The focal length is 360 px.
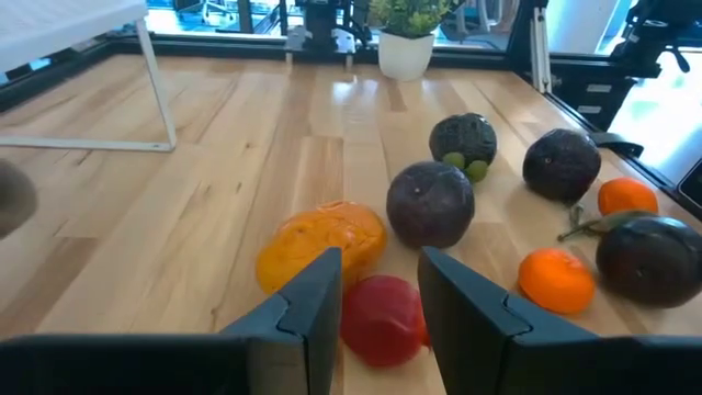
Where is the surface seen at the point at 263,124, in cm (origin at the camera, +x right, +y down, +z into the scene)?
(-10.9, -9.3, 43.2)

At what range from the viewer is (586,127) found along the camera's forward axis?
1.553 ft

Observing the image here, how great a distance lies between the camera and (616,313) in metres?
0.233

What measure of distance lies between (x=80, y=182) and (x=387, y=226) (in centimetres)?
27.8

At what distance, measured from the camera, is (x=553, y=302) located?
0.217 m

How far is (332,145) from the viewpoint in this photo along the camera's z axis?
39.8cm

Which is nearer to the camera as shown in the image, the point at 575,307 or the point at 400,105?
the point at 575,307

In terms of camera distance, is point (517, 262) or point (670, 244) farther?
point (517, 262)

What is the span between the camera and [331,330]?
82 mm

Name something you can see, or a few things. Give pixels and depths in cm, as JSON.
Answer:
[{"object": "red fruit", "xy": [378, 318], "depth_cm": 17.5}]

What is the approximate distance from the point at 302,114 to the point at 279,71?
7.17 inches

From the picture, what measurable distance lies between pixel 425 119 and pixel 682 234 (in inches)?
11.96

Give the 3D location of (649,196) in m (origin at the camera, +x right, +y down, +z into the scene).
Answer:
(0.234, -0.003, 0.277)

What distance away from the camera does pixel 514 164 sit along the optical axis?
0.386 meters

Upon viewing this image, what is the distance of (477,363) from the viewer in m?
0.068

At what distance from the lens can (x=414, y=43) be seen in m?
0.541

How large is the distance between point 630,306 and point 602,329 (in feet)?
0.116

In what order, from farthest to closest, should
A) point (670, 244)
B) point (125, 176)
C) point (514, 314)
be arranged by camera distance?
point (125, 176) > point (670, 244) > point (514, 314)
